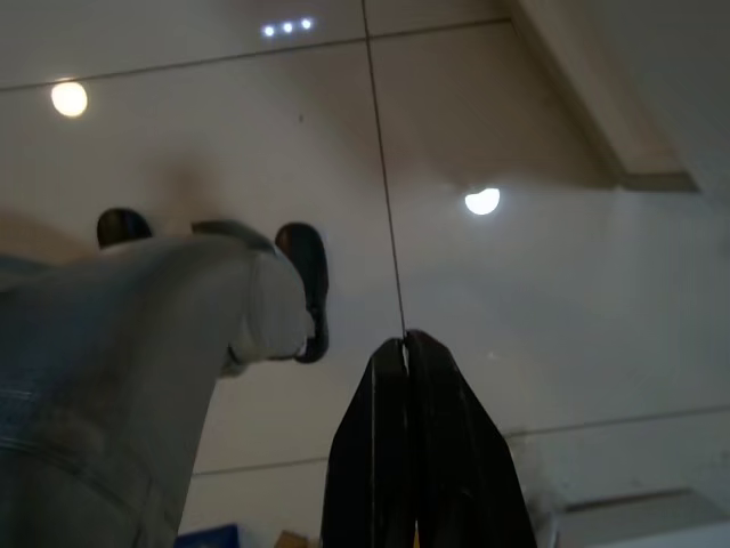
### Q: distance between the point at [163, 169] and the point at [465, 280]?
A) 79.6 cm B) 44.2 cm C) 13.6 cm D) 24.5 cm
B

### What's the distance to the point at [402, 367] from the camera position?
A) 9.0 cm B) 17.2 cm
A

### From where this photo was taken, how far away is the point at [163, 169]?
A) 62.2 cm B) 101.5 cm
A

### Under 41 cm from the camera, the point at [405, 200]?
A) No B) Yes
A

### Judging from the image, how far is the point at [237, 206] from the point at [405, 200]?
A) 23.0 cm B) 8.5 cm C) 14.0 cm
A

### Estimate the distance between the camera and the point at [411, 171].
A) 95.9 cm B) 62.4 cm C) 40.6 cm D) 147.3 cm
B

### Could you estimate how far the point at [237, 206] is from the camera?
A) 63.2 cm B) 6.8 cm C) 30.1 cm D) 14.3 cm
A

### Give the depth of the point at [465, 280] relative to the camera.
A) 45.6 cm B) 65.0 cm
B

